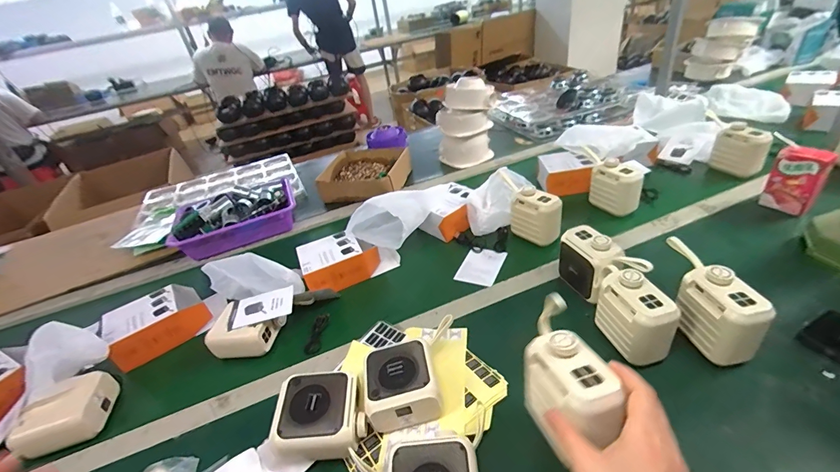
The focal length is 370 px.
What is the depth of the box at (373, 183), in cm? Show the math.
Endpoints: (315, 179), (411, 171)
True span ≈ 25.8 cm
Span in the image = √((411 − 315)² + (179 − 171)²) = 96 px
Depth = focal length × true span / span in the image = 370 × 25.8 / 96 = 99.4 cm
